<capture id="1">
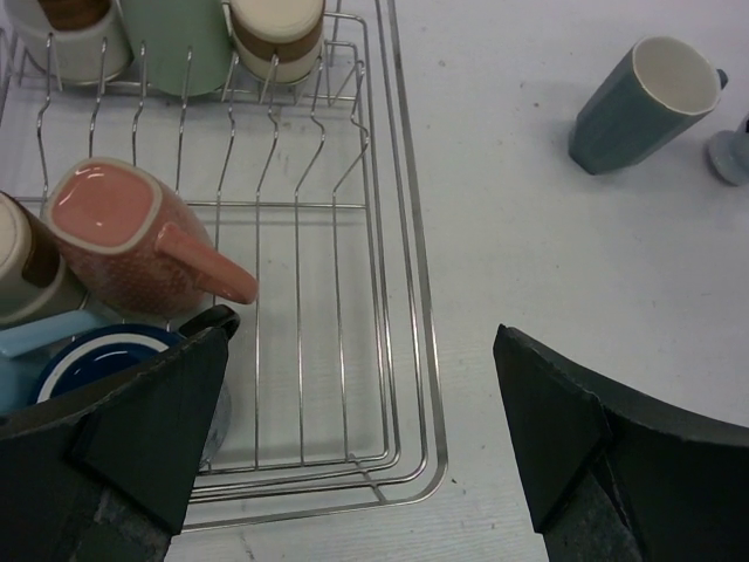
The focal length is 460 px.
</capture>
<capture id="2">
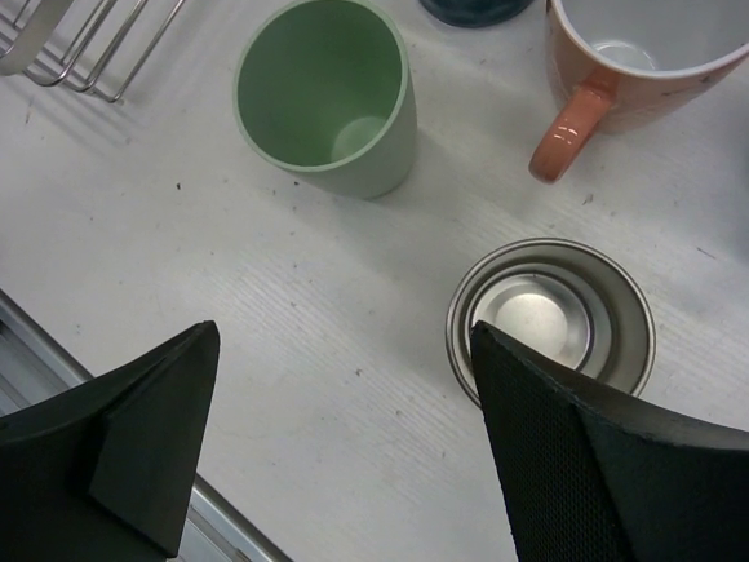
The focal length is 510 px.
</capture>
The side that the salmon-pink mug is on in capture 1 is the left.
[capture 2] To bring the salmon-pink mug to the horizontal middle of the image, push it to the left.
